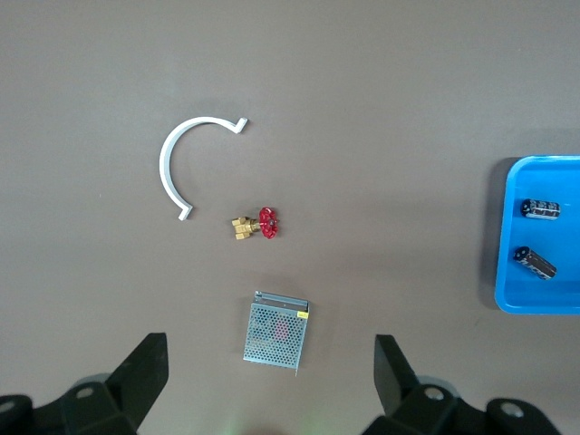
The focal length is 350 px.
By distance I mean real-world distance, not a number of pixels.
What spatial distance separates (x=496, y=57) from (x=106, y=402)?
65.7cm

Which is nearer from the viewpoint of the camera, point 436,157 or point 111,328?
point 436,157

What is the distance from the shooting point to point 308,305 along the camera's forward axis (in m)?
0.619

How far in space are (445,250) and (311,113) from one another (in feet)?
1.072

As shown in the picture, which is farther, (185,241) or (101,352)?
(101,352)

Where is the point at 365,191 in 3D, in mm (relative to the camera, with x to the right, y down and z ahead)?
(123, -50, 592)

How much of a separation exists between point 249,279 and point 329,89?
13.82 inches

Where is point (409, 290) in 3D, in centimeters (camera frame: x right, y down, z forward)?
(20.6, 12.2, 62.1)

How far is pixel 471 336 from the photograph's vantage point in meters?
0.633

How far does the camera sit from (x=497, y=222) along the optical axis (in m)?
0.593

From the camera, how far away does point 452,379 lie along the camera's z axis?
649 millimetres

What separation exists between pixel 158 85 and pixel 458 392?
2.512ft

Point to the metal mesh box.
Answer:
[276, 333]

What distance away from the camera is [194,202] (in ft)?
1.994

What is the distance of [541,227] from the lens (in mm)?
589

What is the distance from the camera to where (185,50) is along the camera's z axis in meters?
0.562

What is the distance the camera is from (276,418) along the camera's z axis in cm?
67.8

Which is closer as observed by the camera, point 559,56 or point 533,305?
point 559,56
